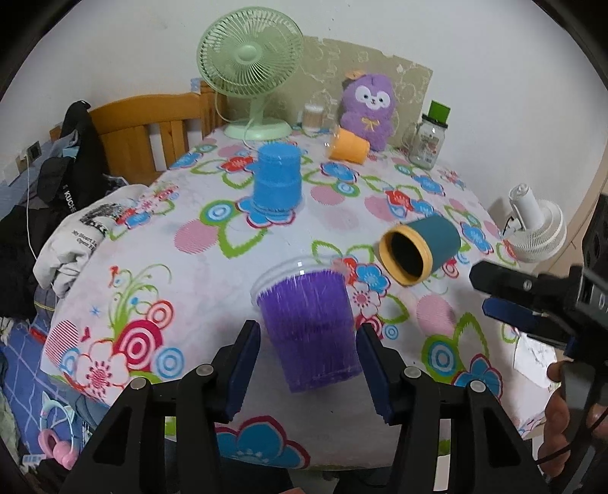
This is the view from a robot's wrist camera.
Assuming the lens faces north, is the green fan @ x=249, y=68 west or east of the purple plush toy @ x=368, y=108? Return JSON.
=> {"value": "west"}
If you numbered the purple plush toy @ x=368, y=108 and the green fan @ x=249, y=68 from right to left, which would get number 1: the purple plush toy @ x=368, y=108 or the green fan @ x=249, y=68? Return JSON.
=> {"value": "the purple plush toy"}
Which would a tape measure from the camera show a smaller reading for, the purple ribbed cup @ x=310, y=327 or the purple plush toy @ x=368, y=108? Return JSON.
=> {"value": "the purple ribbed cup"}
